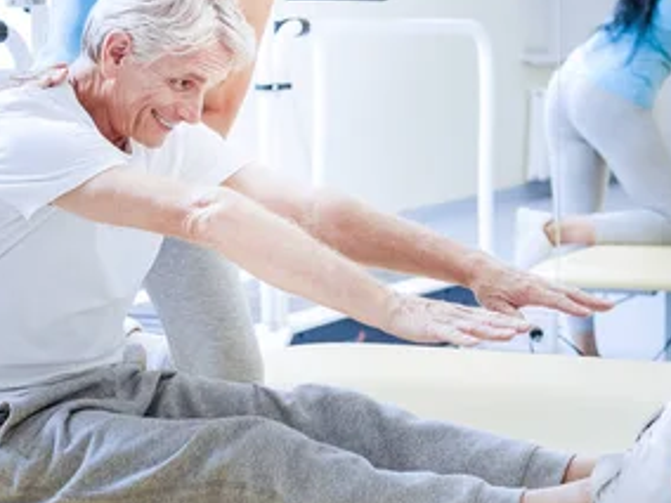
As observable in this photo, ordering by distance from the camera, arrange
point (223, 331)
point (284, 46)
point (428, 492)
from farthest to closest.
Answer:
point (284, 46)
point (223, 331)
point (428, 492)

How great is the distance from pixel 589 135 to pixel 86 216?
2.00 metres

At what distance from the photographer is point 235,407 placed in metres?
2.05

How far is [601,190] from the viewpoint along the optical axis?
149 inches

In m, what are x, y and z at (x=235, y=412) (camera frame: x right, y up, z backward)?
(-0.11, -0.18, -2.04)

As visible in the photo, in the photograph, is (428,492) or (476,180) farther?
(476,180)

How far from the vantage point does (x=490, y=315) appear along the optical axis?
1859 mm

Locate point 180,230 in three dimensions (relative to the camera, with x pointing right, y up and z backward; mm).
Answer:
(-152, 21, -1824)

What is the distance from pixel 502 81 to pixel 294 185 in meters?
1.75

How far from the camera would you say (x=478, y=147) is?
3822 millimetres

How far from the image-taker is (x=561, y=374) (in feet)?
8.69

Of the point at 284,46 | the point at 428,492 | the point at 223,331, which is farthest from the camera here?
the point at 284,46

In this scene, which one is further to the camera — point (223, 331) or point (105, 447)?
point (223, 331)

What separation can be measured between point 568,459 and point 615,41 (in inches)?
73.2

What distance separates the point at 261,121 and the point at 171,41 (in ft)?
6.38

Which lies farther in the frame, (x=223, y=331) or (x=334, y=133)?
(x=334, y=133)

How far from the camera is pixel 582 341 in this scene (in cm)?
376

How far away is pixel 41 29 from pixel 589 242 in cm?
128

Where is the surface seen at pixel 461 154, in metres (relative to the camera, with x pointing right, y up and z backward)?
(0.26, 0.20, -3.84)

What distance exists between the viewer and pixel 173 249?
97.5 inches

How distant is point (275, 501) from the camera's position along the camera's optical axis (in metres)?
1.86

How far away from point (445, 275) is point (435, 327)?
0.45 meters

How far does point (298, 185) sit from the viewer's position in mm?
2221
